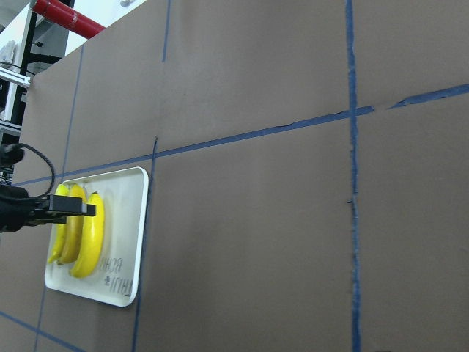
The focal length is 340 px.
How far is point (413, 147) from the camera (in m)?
0.372
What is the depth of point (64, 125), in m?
0.984
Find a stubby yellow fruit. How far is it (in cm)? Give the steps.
Position in the image: (85, 264)
Opposite edges: (81, 277), (101, 199)
Size in the image = √((101 − 81)² + (277 − 199)²) = 81 px
Physical size ≈ 16.8 cm
Distance = focal length × physical size / size in the image = 340 × 16.8 / 81 = 70.5 cm
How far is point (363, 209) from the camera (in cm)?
39.4
